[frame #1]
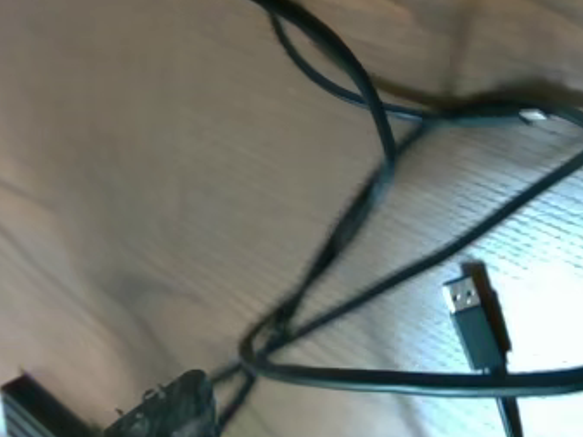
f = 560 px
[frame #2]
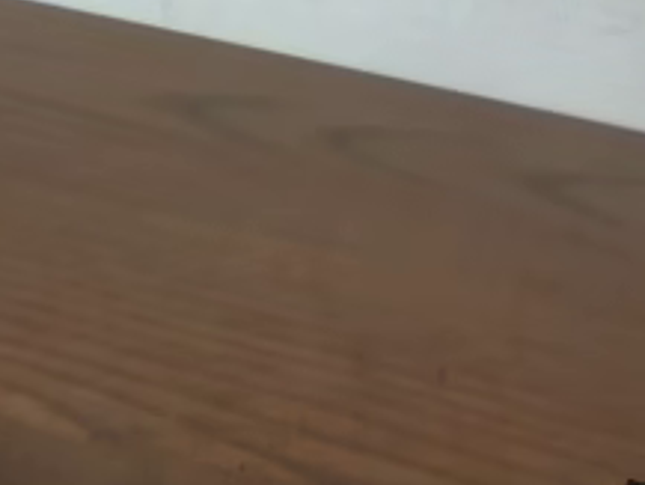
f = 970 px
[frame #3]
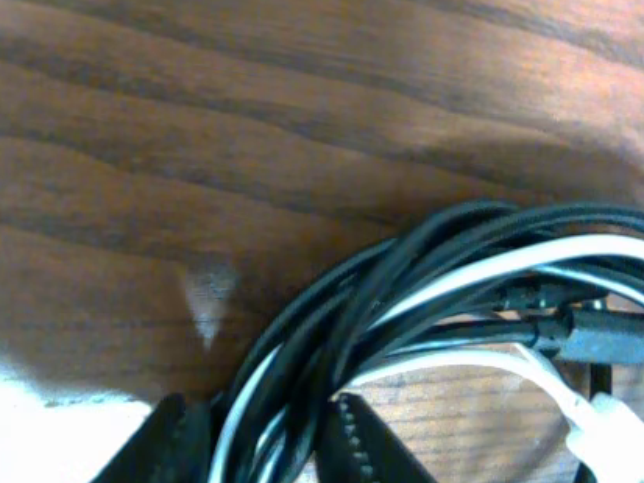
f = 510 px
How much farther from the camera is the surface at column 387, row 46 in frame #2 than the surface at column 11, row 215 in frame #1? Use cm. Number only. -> 14.7
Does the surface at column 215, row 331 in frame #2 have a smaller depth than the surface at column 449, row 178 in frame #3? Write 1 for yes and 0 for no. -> 0
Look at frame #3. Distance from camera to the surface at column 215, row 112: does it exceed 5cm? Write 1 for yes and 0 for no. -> 1
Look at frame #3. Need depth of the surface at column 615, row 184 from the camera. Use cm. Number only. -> 12.2
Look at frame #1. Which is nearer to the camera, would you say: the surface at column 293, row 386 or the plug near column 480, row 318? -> plug near column 480, row 318
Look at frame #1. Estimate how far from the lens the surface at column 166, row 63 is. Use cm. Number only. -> 30.3
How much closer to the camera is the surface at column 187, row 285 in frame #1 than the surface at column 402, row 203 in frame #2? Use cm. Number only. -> 14.7
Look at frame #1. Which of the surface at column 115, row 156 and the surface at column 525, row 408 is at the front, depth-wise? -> surface at column 525, row 408
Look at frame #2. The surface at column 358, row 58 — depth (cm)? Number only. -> 62.4
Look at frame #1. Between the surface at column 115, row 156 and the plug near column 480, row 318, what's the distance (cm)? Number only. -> 24.0
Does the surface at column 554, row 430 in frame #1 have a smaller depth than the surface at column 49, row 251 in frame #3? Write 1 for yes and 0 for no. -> 0
